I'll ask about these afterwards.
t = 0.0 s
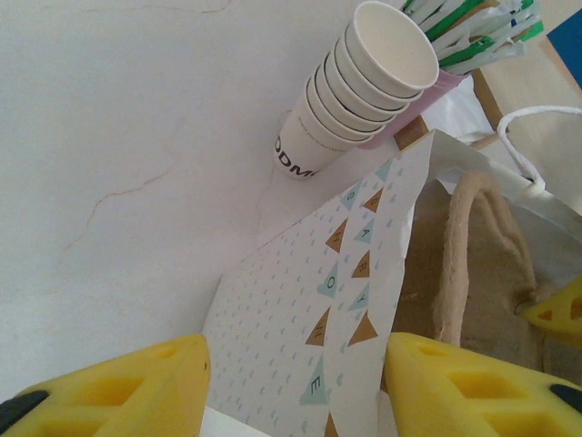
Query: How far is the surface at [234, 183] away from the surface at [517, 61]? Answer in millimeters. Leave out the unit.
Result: 634
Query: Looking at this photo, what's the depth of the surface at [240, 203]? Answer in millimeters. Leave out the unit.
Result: 391
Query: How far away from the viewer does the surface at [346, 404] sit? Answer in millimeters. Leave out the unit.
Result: 106
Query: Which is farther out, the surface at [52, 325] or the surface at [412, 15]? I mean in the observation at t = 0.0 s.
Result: surface at [412, 15]
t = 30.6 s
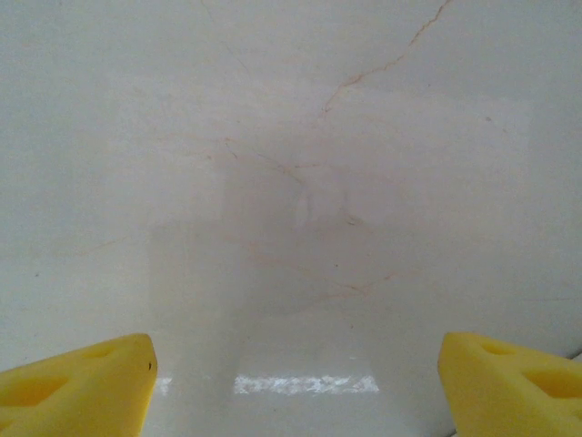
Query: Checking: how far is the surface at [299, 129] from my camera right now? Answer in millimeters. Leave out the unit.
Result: 121
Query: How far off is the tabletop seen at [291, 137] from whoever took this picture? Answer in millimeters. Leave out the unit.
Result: 122
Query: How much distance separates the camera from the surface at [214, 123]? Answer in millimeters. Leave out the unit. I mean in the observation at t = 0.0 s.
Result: 413
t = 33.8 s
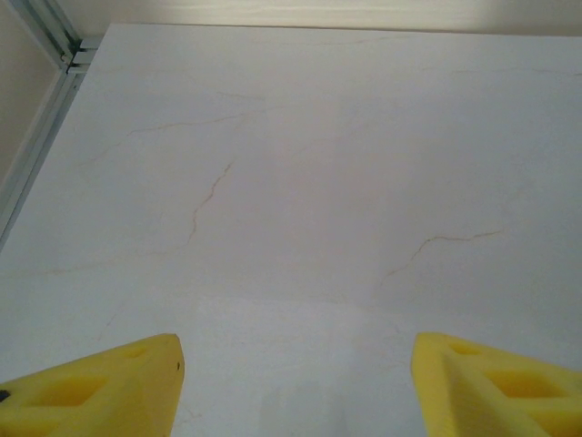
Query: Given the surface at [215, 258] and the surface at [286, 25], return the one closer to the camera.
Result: surface at [215, 258]
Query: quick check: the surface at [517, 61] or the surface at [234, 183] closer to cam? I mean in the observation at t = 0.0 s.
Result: surface at [234, 183]
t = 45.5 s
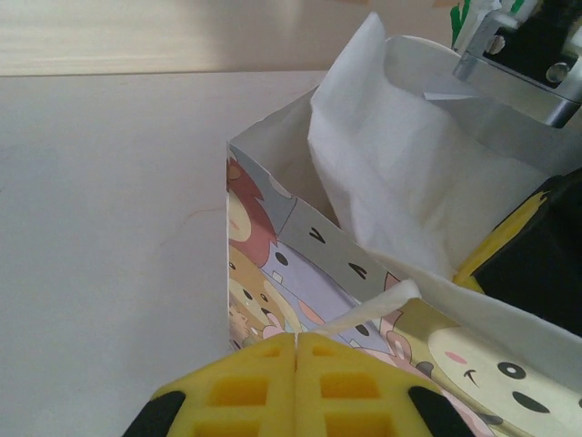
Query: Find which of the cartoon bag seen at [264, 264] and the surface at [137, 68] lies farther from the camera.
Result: surface at [137, 68]
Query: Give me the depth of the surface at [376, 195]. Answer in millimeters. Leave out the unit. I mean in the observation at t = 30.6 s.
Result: 128
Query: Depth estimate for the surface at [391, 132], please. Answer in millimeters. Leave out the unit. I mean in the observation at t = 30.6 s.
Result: 125
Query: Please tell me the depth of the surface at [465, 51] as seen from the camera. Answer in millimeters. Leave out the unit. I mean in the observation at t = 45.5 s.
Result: 118
